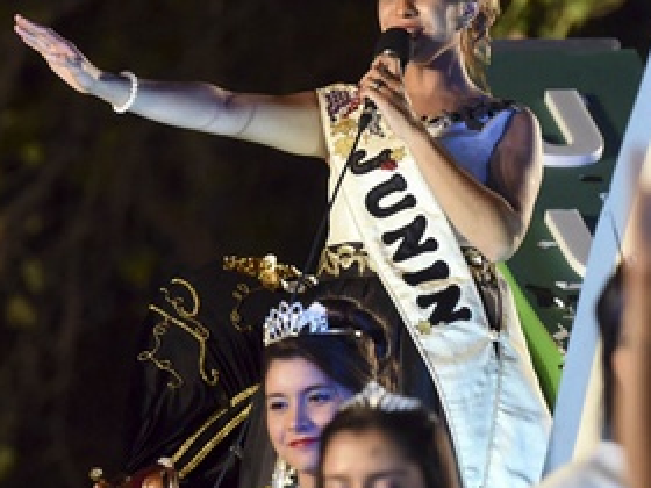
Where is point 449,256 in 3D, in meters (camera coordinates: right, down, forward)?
(0.17, 0.02, 8.83)

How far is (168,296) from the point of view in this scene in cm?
1003

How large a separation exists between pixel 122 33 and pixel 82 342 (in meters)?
1.37

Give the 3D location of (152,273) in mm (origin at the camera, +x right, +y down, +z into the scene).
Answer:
(-488, 82, 18357)

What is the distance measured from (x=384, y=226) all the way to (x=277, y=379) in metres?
0.74

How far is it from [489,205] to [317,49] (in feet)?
31.5

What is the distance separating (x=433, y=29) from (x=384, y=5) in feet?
0.24

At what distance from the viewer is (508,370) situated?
8.99 meters

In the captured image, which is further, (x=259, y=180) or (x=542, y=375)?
(x=259, y=180)

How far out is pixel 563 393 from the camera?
29.0 ft

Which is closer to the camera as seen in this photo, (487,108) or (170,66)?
(487,108)

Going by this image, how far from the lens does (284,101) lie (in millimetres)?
9331

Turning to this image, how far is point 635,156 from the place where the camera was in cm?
613

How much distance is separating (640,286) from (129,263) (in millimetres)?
12827

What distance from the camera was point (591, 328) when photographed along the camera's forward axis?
884cm

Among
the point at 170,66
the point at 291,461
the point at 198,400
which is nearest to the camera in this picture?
the point at 291,461

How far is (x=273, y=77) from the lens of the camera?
59.6ft

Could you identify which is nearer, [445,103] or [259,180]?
[445,103]

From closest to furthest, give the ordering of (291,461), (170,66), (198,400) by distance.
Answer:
(291,461) < (198,400) < (170,66)

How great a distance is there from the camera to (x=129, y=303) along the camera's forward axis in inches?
755

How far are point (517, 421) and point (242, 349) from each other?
3.39 feet

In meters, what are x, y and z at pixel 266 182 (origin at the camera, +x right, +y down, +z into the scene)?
(-0.17, -0.17, 18.30)

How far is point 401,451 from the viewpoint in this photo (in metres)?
6.99
